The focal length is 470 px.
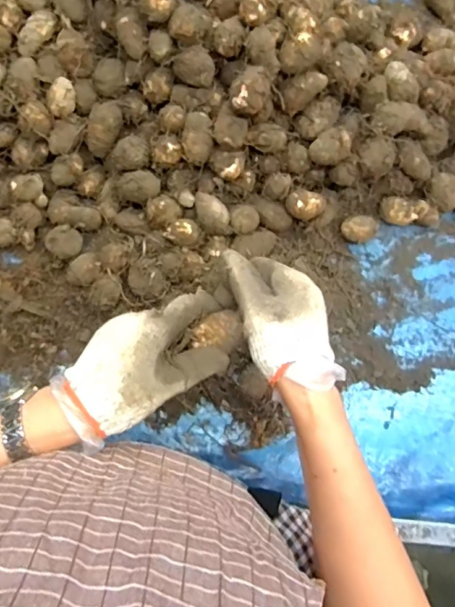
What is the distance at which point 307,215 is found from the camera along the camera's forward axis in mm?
555

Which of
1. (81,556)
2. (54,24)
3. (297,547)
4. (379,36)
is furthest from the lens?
(379,36)

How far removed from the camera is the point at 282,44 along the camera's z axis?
1.577ft

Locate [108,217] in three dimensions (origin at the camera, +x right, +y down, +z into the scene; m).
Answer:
(-0.149, -0.109, 0.573)

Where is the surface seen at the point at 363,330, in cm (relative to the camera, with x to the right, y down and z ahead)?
(16.0, 2.7, 58.2)

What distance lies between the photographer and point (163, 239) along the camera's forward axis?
0.558 m

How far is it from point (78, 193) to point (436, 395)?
48.8cm

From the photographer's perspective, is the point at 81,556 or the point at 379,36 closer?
the point at 81,556

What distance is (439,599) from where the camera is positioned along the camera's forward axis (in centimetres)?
121.0

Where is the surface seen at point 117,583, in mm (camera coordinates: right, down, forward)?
(-56, 136, 253)

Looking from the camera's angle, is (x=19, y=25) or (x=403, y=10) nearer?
(x=19, y=25)

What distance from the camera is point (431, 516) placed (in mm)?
547

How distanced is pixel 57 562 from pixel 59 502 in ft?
0.145

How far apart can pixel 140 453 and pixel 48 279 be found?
27.2 centimetres

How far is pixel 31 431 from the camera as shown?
355 mm

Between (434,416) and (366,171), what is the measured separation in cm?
28.8

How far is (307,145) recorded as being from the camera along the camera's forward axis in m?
0.541

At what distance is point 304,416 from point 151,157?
1.092 feet

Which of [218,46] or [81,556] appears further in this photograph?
[218,46]

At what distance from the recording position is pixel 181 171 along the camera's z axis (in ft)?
1.772

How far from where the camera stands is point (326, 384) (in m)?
0.379

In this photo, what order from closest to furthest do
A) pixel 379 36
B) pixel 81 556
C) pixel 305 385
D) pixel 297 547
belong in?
pixel 81 556, pixel 305 385, pixel 297 547, pixel 379 36

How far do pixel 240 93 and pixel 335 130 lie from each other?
4.89 inches
